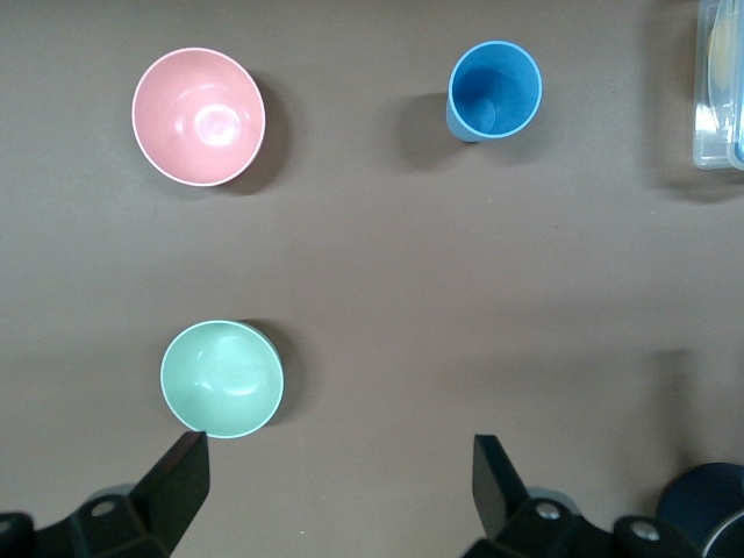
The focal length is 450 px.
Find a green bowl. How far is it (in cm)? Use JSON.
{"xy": [221, 371], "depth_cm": 53.8}
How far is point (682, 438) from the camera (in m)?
0.55
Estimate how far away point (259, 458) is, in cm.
55.9
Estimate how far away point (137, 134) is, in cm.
45.3
